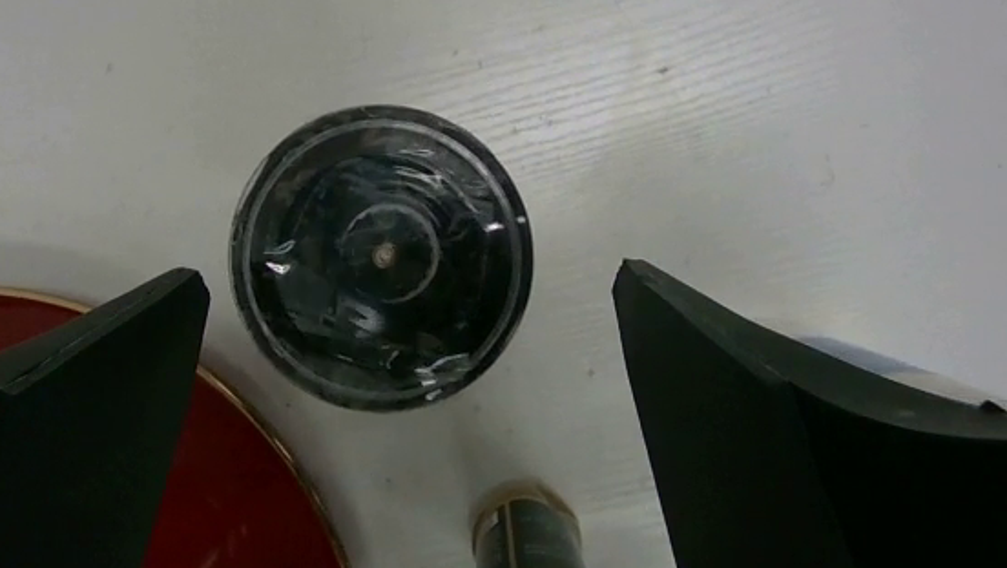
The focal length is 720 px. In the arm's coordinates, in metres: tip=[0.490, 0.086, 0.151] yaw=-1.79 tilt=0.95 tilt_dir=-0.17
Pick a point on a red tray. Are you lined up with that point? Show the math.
Red tray: at (243, 546)
Where the gripper would land if lowered straight down: (407, 282)
Gap right in the picture ~ -0.081 m
Gap up in the picture ~ -0.106 m
Picture right, in the arm's axes = (cos(yaw), sin(yaw)) = (cos(-1.79), sin(-1.79)) = (-0.217, -0.976)
Picture up, in the arm's axes = (-sin(yaw), cos(yaw)) = (0.976, -0.217)
Move = gap right * picture right + gap up * picture up = -0.081 * (-0.217, -0.976) + (-0.106) * (0.976, -0.217) = (-0.086, 0.102) m
New position = tip + move = (0.490, 0.086) + (-0.086, 0.102) = (0.404, 0.188) m
Distance to move = sqrt((-0.086)**2 + 0.102**2) = 0.133 m
Lined up (within 0.02 m)? 0.133 >= 0.02, so no
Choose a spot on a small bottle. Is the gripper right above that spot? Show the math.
Small bottle: at (528, 539)
Where the gripper would land if lowered straight down: (407, 282)
Gap right in the picture ~ 0.027 m
Gap up in the picture ~ -0.086 m
Picture right, in the arm's axes = (cos(yaw), sin(yaw)) = (cos(-1.79), sin(-1.79)) = (-0.217, -0.976)
Picture up, in the arm's axes = (-sin(yaw), cos(yaw)) = (0.976, -0.217)
Move = gap right * picture right + gap up * picture up = 0.027 * (-0.217, -0.976) + (-0.086) * (0.976, -0.217) = (-0.090, -0.008) m
New position = tip + move = (0.490, 0.086) + (-0.090, -0.008) = (0.400, 0.078) m
Distance to move = sqrt((-0.090)**2 + (-0.008)**2) = 0.090 m
Lined up (within 0.02 m)? 0.090 >= 0.02, so no
